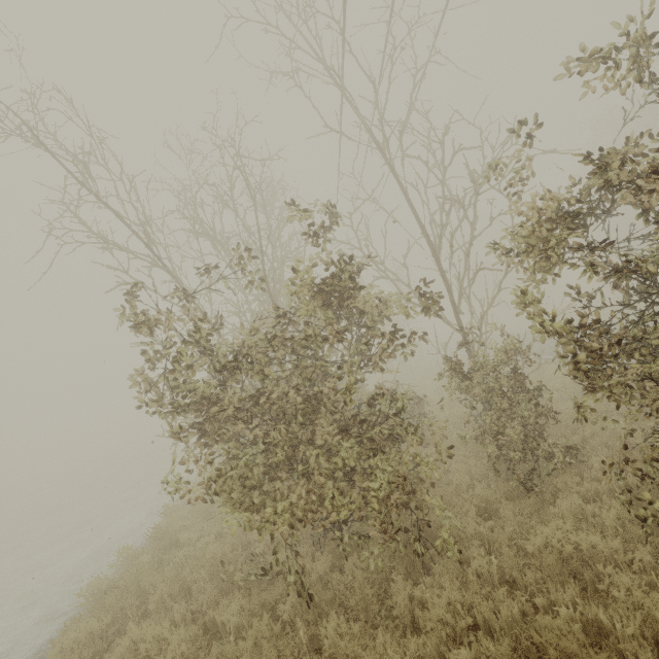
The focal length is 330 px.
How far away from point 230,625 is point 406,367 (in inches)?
724

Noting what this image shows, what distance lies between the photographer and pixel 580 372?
3168 millimetres

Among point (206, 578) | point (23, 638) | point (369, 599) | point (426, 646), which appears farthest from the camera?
point (23, 638)

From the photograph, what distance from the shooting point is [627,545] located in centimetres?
434

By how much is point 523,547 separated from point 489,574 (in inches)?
30.4

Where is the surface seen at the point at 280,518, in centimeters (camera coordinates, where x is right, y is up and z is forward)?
(-64, -246, 428)

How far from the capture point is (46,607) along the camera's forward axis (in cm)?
852

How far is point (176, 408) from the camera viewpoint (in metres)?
4.68

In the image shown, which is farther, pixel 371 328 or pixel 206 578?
pixel 206 578

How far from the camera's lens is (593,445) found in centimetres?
673

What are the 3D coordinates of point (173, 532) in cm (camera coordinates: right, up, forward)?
(-393, -513, 830)

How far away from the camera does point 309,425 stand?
224 inches

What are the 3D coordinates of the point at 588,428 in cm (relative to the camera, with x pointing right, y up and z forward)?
(552, -212, 703)

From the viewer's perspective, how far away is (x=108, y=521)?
14.6 metres

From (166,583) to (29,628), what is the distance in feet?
15.4

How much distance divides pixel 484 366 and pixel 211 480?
5.15 meters

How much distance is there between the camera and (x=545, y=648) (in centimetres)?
337

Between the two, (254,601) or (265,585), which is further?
(265,585)

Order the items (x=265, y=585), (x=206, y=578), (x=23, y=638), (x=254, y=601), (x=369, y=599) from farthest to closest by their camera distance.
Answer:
1. (x=23, y=638)
2. (x=206, y=578)
3. (x=265, y=585)
4. (x=254, y=601)
5. (x=369, y=599)

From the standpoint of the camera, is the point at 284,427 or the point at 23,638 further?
the point at 23,638

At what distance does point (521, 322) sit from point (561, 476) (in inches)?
1317

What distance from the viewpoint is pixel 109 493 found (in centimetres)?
1969
